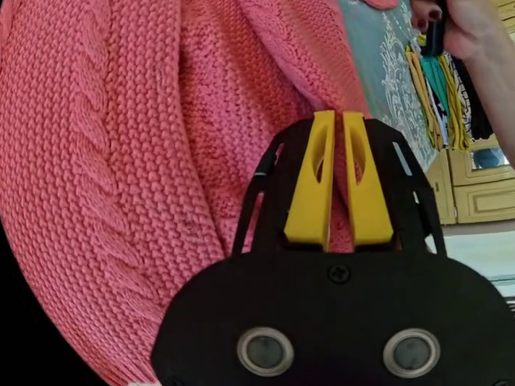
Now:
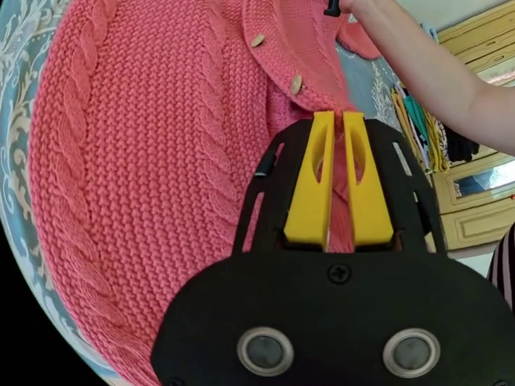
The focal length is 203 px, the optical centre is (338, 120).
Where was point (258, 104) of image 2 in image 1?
[164, 75]
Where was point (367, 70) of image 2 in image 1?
[375, 22]
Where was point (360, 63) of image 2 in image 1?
[366, 13]
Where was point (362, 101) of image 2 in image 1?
[367, 60]
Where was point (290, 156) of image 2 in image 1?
on the gripper
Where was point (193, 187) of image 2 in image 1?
[77, 215]
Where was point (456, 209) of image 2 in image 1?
[469, 183]
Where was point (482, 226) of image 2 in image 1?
[495, 203]
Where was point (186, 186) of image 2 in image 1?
[69, 213]
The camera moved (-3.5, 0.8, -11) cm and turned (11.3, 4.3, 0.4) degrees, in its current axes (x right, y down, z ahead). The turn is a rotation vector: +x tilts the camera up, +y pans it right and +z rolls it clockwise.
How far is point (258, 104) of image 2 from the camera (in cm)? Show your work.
Match in image 1: (164, 75)
Lens distortion: too large to triangulate
Depth ≈ 20.6 cm
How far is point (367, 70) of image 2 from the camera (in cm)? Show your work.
Match in image 1: (375, 22)
Lens distortion: too large to triangulate
Depth ≈ 60.7 cm
